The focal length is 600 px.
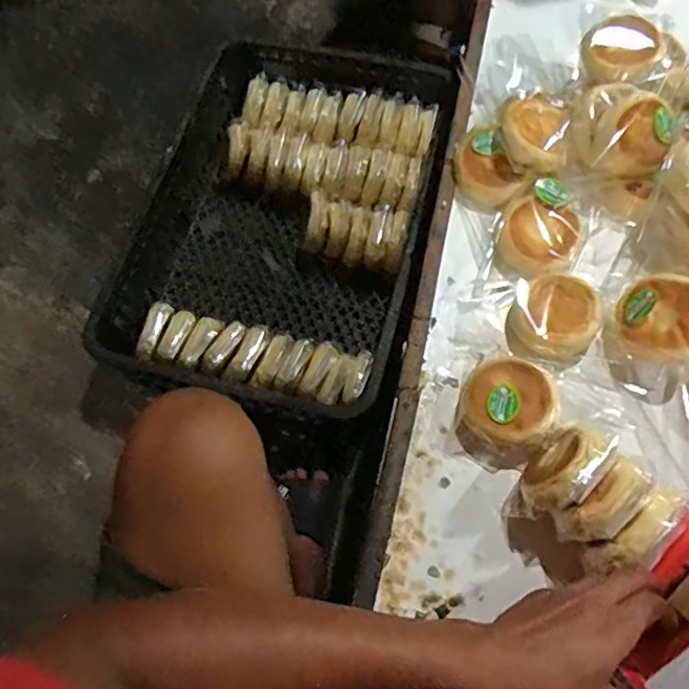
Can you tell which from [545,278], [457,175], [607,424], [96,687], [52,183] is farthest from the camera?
[52,183]

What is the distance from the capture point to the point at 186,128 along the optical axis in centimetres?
99.1

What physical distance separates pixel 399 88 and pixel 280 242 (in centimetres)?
32.6

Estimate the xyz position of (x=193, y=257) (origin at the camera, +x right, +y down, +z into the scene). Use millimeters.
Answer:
(-254, -147, 1014)

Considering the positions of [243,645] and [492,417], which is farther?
[492,417]

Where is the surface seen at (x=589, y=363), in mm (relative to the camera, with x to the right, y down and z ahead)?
(261, 20, 638)

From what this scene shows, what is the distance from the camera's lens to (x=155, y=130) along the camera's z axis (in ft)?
4.164

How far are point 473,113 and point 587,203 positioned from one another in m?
0.193

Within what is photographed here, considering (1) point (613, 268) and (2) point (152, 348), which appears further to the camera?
(2) point (152, 348)

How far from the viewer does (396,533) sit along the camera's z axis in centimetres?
58.4

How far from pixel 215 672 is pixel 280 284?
2.290ft

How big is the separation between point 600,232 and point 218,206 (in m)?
0.654

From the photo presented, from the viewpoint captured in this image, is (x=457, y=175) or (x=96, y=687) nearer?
(x=96, y=687)

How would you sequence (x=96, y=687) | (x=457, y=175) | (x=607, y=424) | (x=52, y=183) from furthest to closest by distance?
1. (x=52, y=183)
2. (x=457, y=175)
3. (x=607, y=424)
4. (x=96, y=687)

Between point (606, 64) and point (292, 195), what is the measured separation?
50.2 centimetres

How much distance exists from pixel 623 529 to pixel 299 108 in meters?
0.822

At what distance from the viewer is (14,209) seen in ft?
3.713

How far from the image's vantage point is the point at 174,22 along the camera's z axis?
52.79 inches

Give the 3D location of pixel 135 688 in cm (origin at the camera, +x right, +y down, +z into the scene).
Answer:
(-11.8, 19.4, 34.4)

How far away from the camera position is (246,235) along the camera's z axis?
40.78 inches

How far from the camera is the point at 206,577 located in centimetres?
41.3

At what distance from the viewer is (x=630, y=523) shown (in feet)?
1.658

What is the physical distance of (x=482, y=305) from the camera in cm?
66.5
